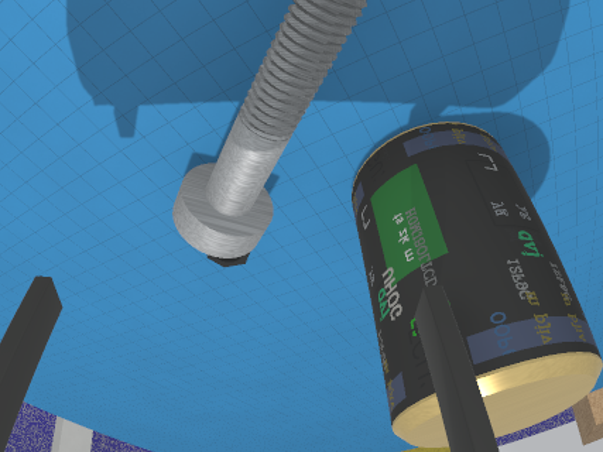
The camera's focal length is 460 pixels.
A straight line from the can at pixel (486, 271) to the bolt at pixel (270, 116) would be 8.0 cm long.
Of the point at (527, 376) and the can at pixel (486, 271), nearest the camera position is the point at (527, 376).
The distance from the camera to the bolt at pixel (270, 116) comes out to 13.9 cm.
